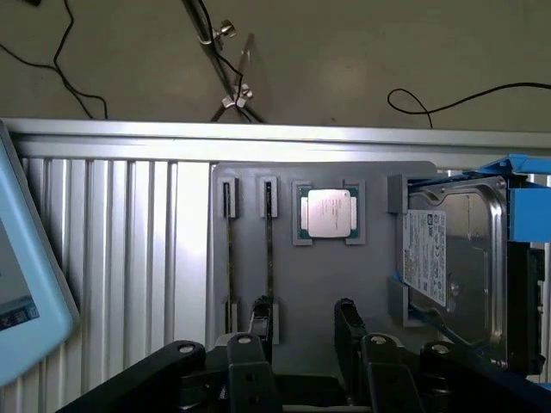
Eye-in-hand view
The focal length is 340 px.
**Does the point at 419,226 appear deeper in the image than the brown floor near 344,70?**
nope

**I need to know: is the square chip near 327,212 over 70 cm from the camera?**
nope

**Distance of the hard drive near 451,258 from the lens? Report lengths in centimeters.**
20.6 cm

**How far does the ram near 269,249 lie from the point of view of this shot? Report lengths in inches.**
12.2 in

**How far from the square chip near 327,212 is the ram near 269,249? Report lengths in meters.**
0.062 m

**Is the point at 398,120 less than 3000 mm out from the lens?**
yep

